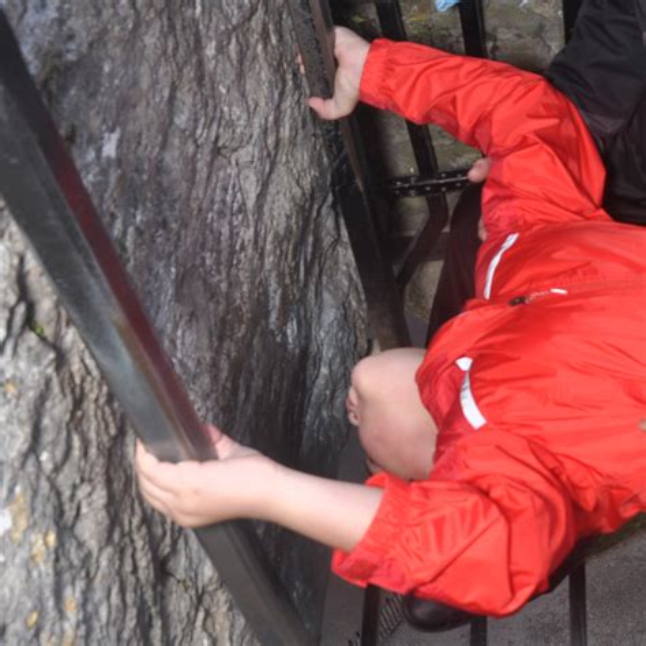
The Euclidean distance from pixel (173, 551) to the white reflective stripe at (468, 395) measures 1.3 ft.
From where the picture was taken, the white reflective stripe at (468, 395) is about 6.8 ft away.
The 3D distance between pixel (74, 210) and pixel (581, 297) comes to 2.4 ft.
Along the camera's viewing axis, pixel (74, 210) is 5.4 ft out.
